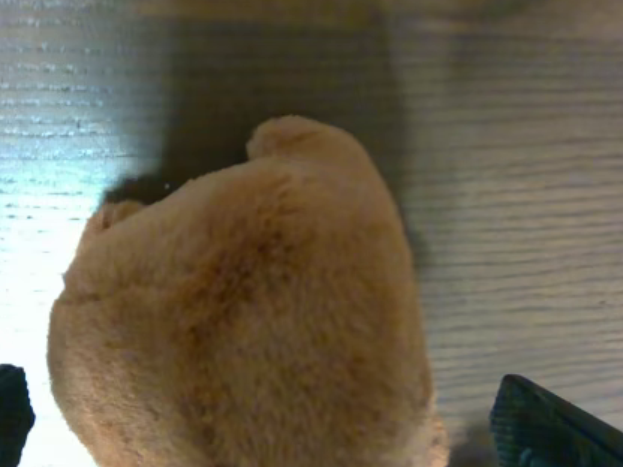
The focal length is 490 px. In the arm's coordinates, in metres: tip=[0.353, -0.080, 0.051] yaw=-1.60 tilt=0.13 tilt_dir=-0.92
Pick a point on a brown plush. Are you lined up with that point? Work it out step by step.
Brown plush: at (243, 385)
Spot straight below the gripper: (252, 411)
Offset right in the picture: about -0.002 m
Offset up in the picture: about 0.012 m
Picture right, in the arm's axes = (cos(yaw), sin(yaw)) = (cos(-1.60), sin(-1.60)) = (-0.029, -1.000)
Picture up, in the arm's axes = (-sin(yaw), cos(yaw)) = (1.000, -0.029)
Move = offset right * picture right + offset up * picture up = -0.002 * (-0.029, -1.000) + 0.012 * (1.000, -0.029) = (0.012, 0.002) m
New position = tip + move = (0.353, -0.080) + (0.012, 0.002) = (0.365, -0.078) m
Length of the move = sqrt(0.012^2 + 0.002^2) = 0.012 m
Lined up (within 0.02 m)? 0.012 < 0.02, so yes
